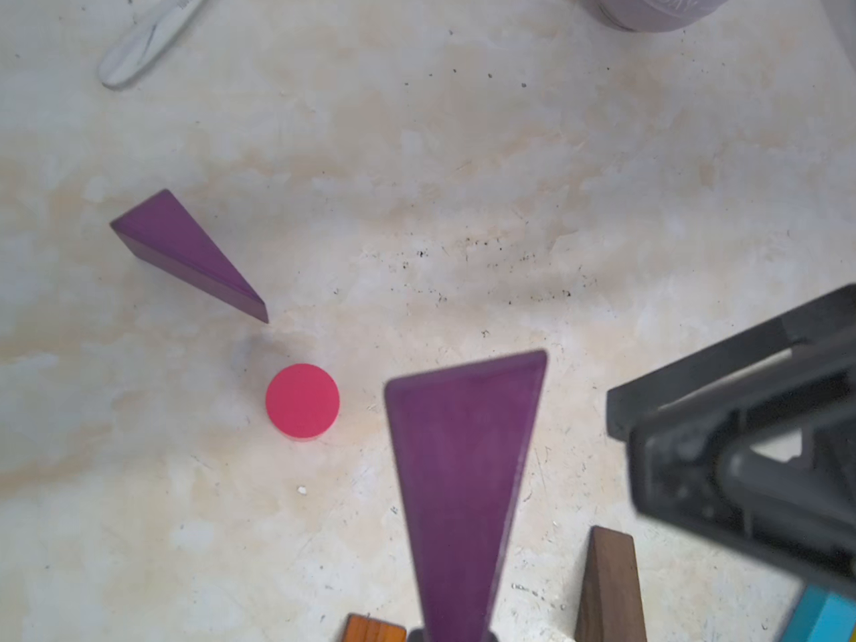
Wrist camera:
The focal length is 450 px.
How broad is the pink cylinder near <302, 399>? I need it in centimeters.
3 centimeters.
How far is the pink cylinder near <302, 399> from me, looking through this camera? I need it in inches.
7 inches.
